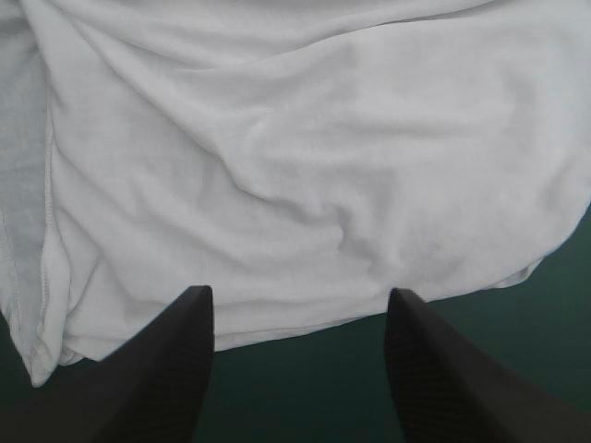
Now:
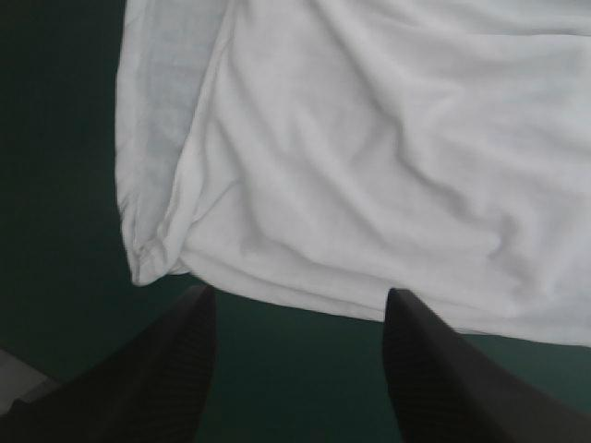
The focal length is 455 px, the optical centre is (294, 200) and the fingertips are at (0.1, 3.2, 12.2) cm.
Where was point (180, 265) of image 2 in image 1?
[72, 354]
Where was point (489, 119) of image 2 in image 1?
[298, 128]
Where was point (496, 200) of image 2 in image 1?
[326, 197]
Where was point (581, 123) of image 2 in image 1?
[371, 107]
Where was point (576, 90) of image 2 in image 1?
[361, 80]
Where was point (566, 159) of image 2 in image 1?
[368, 142]
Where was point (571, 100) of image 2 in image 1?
[358, 89]
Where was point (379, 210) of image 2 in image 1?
[235, 240]
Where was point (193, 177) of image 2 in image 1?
[59, 267]
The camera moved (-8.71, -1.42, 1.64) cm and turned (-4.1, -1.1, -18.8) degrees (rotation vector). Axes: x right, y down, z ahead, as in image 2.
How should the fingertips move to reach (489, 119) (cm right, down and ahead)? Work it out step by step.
Match in image 1: (298, 128)
Lens distortion: small
Without the rotation = (298, 128) rotated by (4.1, 1.1, 18.8) degrees = (335, 101)
Shift in x = 335 − 489 = -154 px
Pixels from centre = 335 − 294 = 41 px
Depth = (focal length × move right − pixels from centre × move ahead) ÷ shift = (455 × (-8.71) − 41 × 1.64) ÷ (-154) = (-3963.05 − 67.24) ÷ (-154) = -4030.29 ÷ (-154) = 26.2 cm
Right of the camera = (x − centre x) × depth ÷ focal length = (489 − 294) × 26.2 ÷ 455 = 11.2 cm
Down from the camera = (y − centre y) × depth ÷ focal length = (119 − 200) × 26.2 ÷ 455 = -4.7 cm
Offset = (right, down, depth) − fingertips = (11.2, -4.7, 26.2) − (0.1, 3.2, 12.2) = (11.1, -7.9, 14.0) cm
Between the fingers? no
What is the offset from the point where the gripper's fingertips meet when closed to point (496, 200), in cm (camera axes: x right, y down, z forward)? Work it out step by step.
Match in image 1: (326, 197)
Lens distortion: small
Without the rotation = (326, 197) rotated by (4.1, 1.1, 18.8) degrees = (339, 177)
Shift in x = 339 − 496 = -157 px
Pixels from centre = 339 − 294 = 45 px
Depth = (focal length × move right − pixels from centre × move ahead) ÷ shift = (455 × (-8.71) − 45 × 1.64) ÷ (-157) = (-3963.05 − 73.8) ÷ (-157) = -4036.85 ÷ (-157) = 25.7 cm
Right of the camera = (x − centre x) × depth ÷ focal length = (496 − 294) × 25.7 ÷ 455 = 11.4 cm
Down from the camera = (y − centre y) × depth ÷ focal length = (200 − 200) × 25.7 ÷ 455 = 0.0 cm
Offset = (right, down, depth) − fingertips = (11.4, 0.0, 25.7) − (0.1, 3.2, 12.2) = (11.3, -3.2, 13.5) cm
Between the fingers? no
